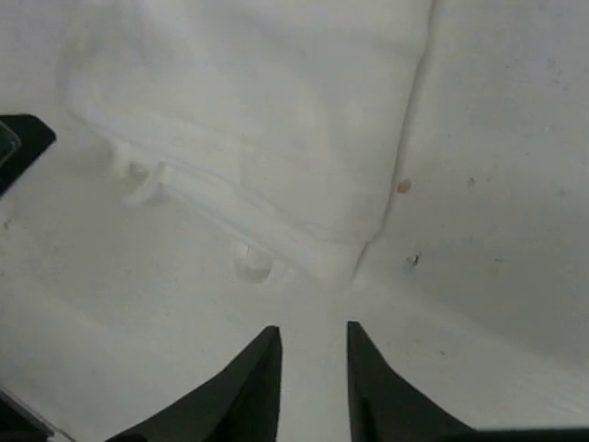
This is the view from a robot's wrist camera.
(1) Now determine: the point at (x=254, y=43) or the point at (x=376, y=38), which is farther from the camera? Answer in a sentence.
Solution: In terms of distance to the camera, between the point at (x=254, y=43) and the point at (x=376, y=38) the larger belongs to the point at (x=254, y=43).
(2) Now determine: the point at (x=376, y=99) or the point at (x=232, y=439), which is farther from the camera? Answer in a sentence.
Solution: In terms of distance to the camera, between the point at (x=376, y=99) and the point at (x=232, y=439) the larger belongs to the point at (x=376, y=99).
(3) Now determine: the point at (x=514, y=68) or the point at (x=13, y=28), which is farther from the camera? Answer in a sentence.
Solution: In terms of distance to the camera, between the point at (x=514, y=68) and the point at (x=13, y=28) the larger belongs to the point at (x=13, y=28).
(4) How far into the scene is the point at (x=173, y=43), counting from the camera? Answer in a sentence.
Solution: Relative to the camera, the point at (x=173, y=43) sits at a depth of 10.1 inches.
(5) Let me check the distance from the point at (x=376, y=99) to the point at (x=254, y=43). Answer in a sentence.
Solution: The real-world distance between the point at (x=376, y=99) and the point at (x=254, y=43) is approximately 2.4 inches.
